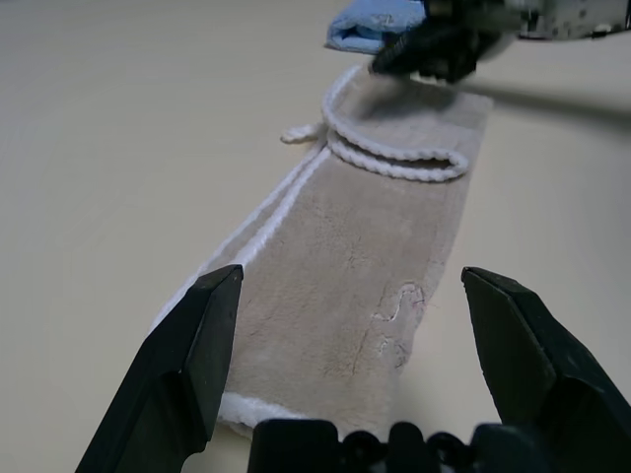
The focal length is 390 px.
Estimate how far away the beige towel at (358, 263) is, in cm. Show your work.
Physical size ≈ 13.5 cm
Edges: (243, 224), (434, 289)
Size in pixels = √((434 − 243)² + (289 − 224)²) = 202 px
Depth = focal length × physical size ÷ size in pixels = 390 × 13.5 ÷ 202 = 26.1 cm
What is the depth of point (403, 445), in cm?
6.2
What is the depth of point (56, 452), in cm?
16.9
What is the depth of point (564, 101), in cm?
43.3
